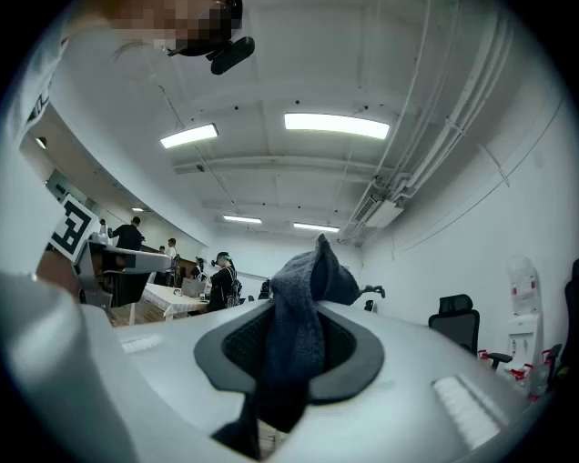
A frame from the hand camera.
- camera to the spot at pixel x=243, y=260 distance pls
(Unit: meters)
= 4.98
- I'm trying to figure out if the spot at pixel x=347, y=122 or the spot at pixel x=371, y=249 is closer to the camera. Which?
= spot at pixel x=347, y=122
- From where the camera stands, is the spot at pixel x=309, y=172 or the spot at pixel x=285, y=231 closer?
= spot at pixel x=309, y=172
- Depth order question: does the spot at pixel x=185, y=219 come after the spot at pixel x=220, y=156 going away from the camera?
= yes
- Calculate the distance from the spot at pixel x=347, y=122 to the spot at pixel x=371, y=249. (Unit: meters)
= 3.82
